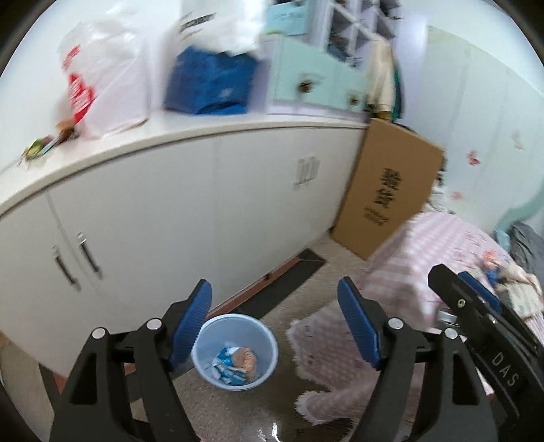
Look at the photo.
farther one between the point at (166, 82) and the point at (426, 253):
The point at (166, 82).
depth of the point at (161, 200):
40.1 cm.
range to the point at (395, 112):
100.9 cm.
real distance the point at (161, 200) to the point at (426, 253):
50.9 cm.
d(the point at (381, 240), the point at (162, 304)):
116.2 cm.
the point at (199, 68) depth from viewpoint:
43.6 cm.
camera-nearest of the point at (381, 240) and the point at (162, 304):
The point at (162, 304).
distance between the point at (199, 68) and the point at (395, 112):
116.9 cm.
